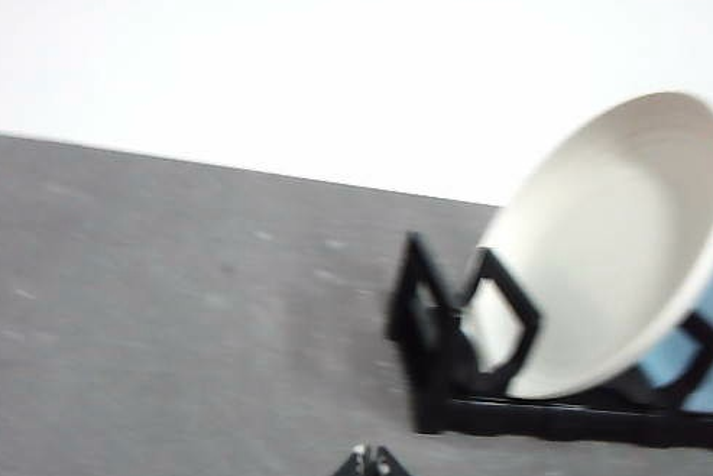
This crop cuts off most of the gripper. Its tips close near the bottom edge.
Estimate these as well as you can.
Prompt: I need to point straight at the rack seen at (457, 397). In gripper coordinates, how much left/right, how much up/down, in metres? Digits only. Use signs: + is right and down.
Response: (0.050, 0.096)

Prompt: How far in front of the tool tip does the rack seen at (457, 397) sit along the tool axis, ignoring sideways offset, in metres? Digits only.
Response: 0.233

